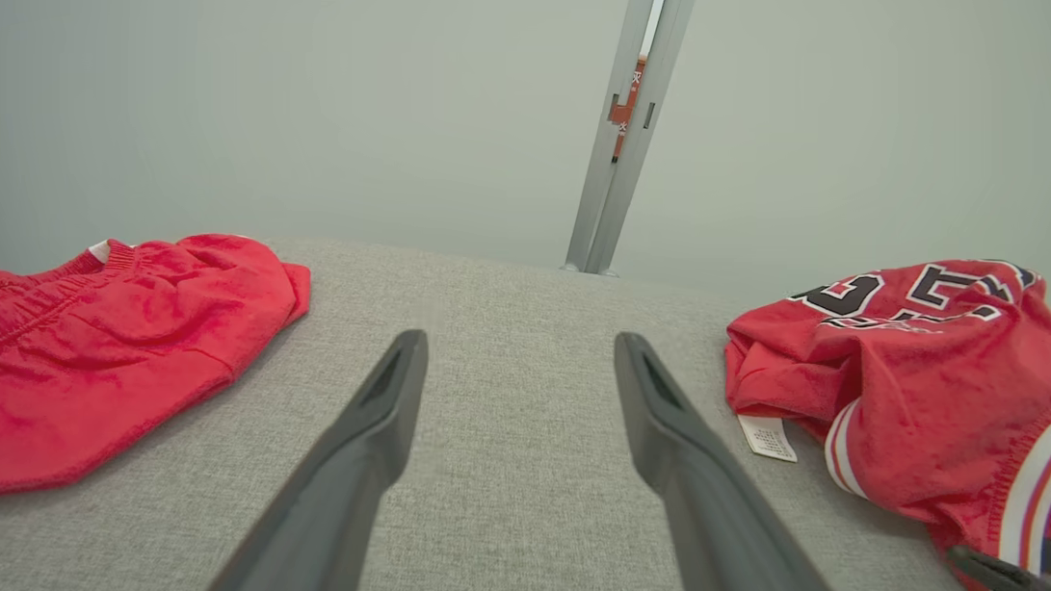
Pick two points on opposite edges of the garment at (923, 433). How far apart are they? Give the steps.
Physical size ~ 16.6 cm
Edges: (899, 268), (941, 552)
Size in pixels = sqrt((941 - 899)**2 + (552 - 268)**2) = 287 px
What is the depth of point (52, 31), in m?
0.57
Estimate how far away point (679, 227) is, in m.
0.75
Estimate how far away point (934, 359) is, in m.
0.22
